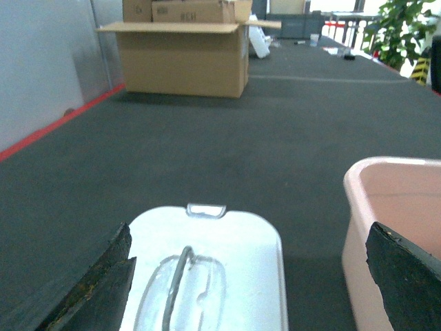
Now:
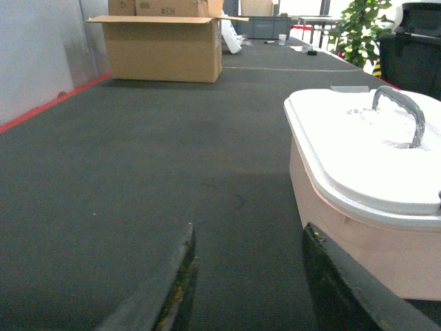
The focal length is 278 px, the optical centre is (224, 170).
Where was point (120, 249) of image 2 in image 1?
out of view
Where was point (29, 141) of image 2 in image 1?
[16, 183]
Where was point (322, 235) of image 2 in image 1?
on the gripper
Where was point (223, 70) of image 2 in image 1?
[249, 80]
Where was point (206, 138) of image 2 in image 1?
[227, 185]
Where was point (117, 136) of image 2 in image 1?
[119, 178]
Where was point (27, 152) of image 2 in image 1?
[9, 202]
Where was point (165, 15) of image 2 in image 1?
[185, 21]
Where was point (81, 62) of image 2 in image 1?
[92, 74]
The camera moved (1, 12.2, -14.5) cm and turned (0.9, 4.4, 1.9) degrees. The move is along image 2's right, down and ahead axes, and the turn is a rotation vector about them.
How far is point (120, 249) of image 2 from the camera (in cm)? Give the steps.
In image 1: out of view, so can't triangulate
Estimated depth ~ 38.0 cm
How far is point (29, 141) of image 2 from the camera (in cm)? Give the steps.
In image 1: (16, 183)
Lens distortion: small
Without the rotation = (16, 183) rotated by (-0.9, -4.4, -1.9) degrees = (-19, 196)
Disparity in y = 196 - 141 = 55 px
Pixels from centre = 196 - 170 = 26 px
Depth = (focal length * move down - pixels from centre * move ahead) / disparity = (278 * 12.2 - 26 * (-14.5)) / 55 = (3391.6 - (-377)) / 55 = 3768.6 / 55 = 68.5 cm
